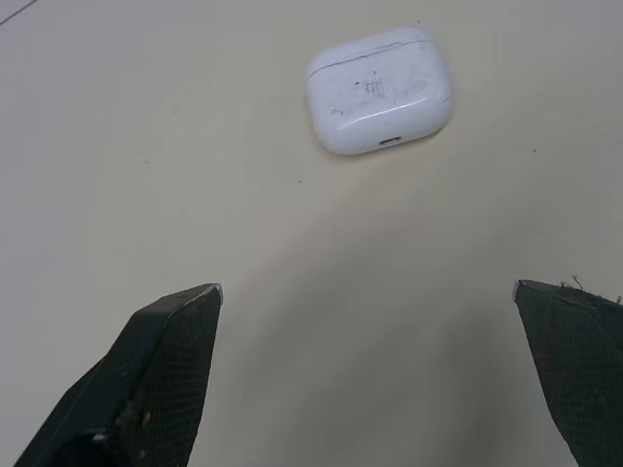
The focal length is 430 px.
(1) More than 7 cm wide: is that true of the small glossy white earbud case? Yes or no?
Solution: No
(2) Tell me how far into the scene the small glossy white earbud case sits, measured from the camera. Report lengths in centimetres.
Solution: About 14.3 cm
